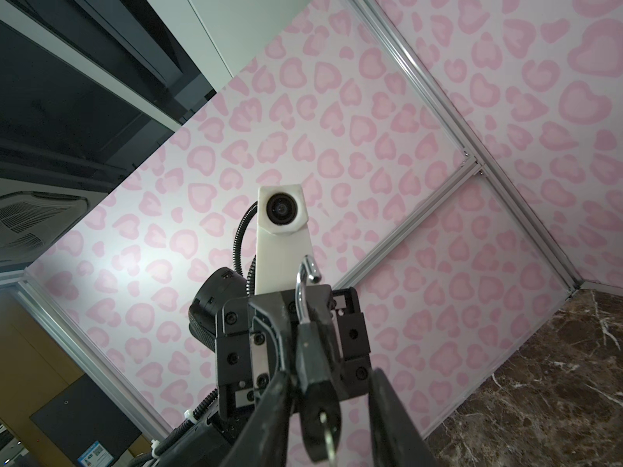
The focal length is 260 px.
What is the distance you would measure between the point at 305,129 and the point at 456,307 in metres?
0.59

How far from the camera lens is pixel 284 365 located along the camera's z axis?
0.10m

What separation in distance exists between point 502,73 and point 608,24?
16.0 cm

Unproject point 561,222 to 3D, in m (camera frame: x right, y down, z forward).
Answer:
(0.588, -0.024, 0.575)

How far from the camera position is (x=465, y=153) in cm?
65.3

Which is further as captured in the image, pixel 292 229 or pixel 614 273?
pixel 614 273

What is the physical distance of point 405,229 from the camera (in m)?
0.64

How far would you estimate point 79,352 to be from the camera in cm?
64.7

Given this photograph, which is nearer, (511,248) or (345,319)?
(345,319)

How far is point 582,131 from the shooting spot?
0.42 metres

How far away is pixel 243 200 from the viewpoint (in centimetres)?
67.8

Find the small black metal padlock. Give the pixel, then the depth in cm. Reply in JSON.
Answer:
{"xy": [317, 376], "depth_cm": 8.1}

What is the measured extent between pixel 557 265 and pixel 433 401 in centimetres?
46.5

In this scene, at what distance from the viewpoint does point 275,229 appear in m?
0.19

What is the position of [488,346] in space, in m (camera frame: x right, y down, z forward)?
(0.482, 0.287, 0.676)

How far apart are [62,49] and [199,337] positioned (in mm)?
1870

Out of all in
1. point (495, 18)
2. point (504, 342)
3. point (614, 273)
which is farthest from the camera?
point (504, 342)

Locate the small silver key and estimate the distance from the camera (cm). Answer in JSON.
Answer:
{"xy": [327, 429], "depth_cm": 7.2}

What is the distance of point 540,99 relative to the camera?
1.472 ft
